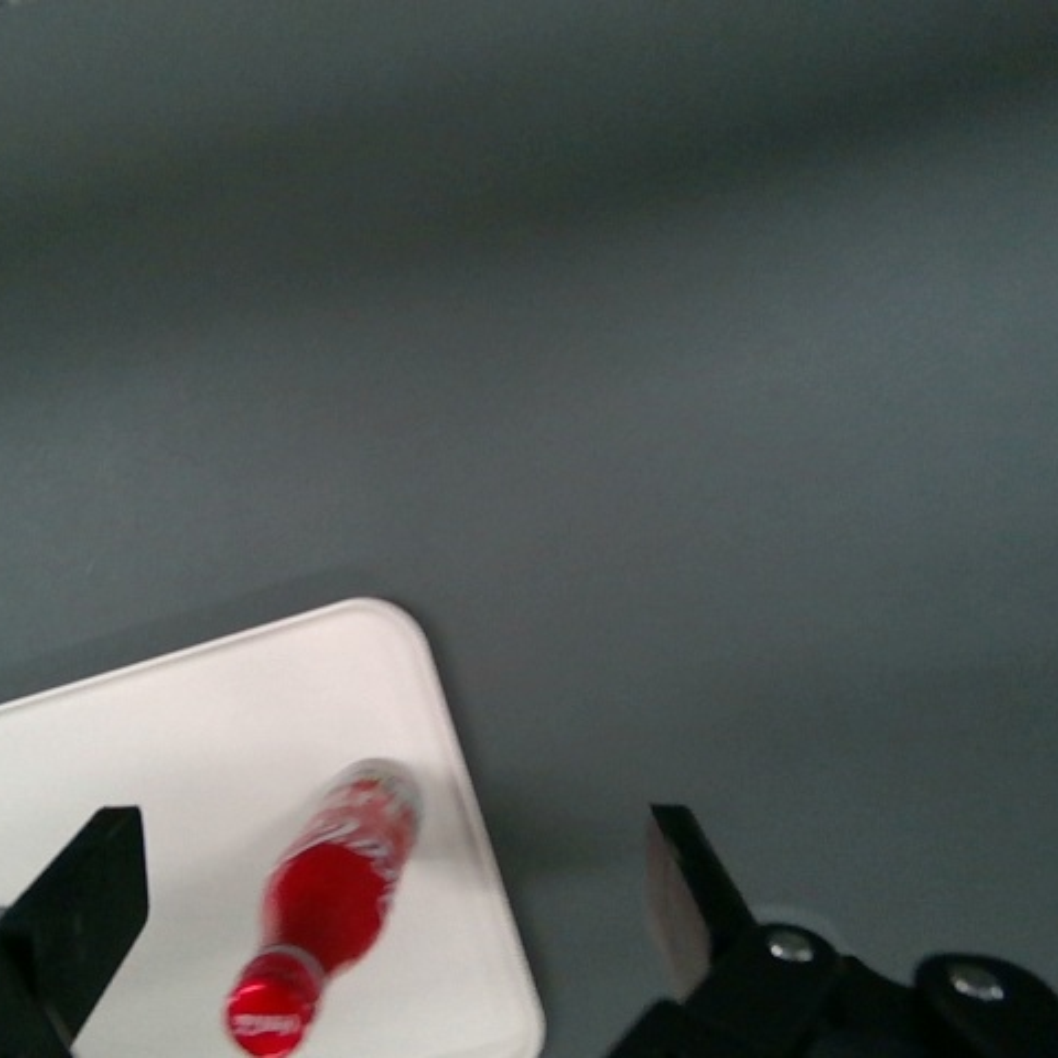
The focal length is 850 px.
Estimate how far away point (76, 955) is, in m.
0.11
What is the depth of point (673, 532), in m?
0.42
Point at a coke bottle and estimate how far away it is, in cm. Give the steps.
Position in the image: (333, 880)
Endpoints: (268, 881), (376, 936)
Span in pixels = sqrt((376 - 268)^2 + (936 - 881)^2) = 121 px
Real span: about 4.5 cm
Distance = focal length * real span / span in pixels = 850 * 4.5 / 121 = 31.6 cm
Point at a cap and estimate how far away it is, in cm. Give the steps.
Position in the image: (270, 1008)
Endpoints: (237, 983), (310, 1020)
Span in pixels = sqrt((310 - 237)^2 + (1020 - 983)^2) = 82 px
Real span: about 2.4 cm
Distance = focal length * real span / span in pixels = 850 * 2.4 / 82 = 24.9 cm
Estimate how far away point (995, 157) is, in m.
0.40
